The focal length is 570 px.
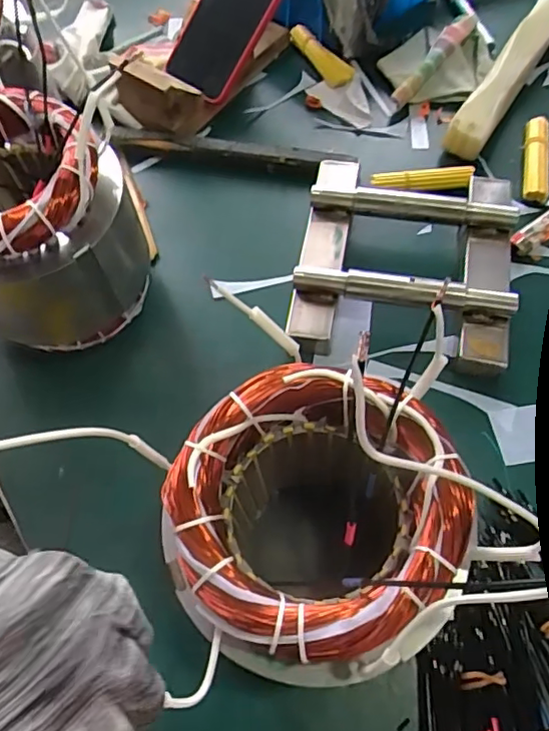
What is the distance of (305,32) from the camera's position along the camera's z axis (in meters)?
0.648

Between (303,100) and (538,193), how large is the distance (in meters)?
0.270

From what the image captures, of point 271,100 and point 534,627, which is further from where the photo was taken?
point 271,100

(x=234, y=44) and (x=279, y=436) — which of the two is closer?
(x=279, y=436)

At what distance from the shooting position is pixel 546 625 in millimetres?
370

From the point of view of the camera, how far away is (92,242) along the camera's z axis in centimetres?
39.3

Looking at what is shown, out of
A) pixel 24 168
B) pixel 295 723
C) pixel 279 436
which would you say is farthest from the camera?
pixel 24 168

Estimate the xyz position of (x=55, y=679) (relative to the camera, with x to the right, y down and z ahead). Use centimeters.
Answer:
(-5.6, 8.0, 14.6)

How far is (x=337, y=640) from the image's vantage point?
9.01 inches

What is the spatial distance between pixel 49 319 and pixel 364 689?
0.335 m

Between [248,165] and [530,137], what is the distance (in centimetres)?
28.3

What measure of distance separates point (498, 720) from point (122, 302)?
38.9 centimetres

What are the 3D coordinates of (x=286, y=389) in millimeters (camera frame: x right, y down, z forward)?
(6, 11, 279)

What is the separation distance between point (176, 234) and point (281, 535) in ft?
1.003

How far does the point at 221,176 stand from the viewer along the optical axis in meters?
0.586

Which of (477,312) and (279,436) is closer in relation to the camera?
(279,436)

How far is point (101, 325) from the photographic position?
46.6cm

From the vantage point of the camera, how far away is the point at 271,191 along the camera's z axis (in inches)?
22.67

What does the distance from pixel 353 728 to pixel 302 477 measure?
0.158m

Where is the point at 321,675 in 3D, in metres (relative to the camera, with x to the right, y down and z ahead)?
(0.021, 0.138, 0.255)

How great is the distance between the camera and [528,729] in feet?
1.143

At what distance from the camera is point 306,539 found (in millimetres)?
397

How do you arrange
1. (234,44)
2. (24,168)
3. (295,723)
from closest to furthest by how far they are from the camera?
(295,723)
(24,168)
(234,44)
